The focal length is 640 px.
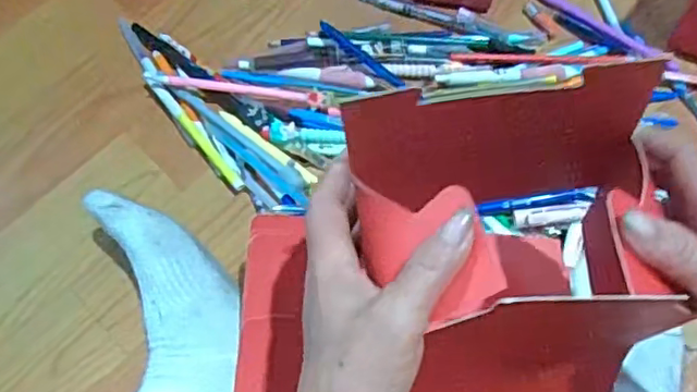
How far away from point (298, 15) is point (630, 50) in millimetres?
316

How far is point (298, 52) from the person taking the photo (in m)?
0.612

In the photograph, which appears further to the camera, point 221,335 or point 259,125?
point 259,125

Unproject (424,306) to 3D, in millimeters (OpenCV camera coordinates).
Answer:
(32, 47, 268)

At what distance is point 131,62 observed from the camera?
0.616 meters

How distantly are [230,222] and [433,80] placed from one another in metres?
0.224

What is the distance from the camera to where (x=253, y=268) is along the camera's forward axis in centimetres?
45.5

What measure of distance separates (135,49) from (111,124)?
0.252ft

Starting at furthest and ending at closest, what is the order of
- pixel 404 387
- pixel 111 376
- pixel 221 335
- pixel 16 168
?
1. pixel 16 168
2. pixel 111 376
3. pixel 221 335
4. pixel 404 387

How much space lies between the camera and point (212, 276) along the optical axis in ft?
1.617

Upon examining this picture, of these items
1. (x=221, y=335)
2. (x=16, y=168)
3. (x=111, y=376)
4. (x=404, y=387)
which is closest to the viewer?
(x=404, y=387)

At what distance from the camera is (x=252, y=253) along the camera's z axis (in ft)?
1.488

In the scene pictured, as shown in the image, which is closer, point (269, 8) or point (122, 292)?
point (122, 292)

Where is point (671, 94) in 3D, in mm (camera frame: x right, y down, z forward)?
(301, -94, 598)

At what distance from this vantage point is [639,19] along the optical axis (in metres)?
0.633

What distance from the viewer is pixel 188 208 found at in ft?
1.885

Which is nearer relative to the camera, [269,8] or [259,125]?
[259,125]

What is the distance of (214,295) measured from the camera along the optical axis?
48.2 cm

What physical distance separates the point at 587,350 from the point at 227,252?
30.0 cm

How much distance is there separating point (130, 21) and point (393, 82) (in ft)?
0.849

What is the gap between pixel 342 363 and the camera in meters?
0.262

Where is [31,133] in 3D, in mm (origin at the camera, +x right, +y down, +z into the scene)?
(-286, -55, 597)

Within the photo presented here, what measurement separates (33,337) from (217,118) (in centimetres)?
24.2
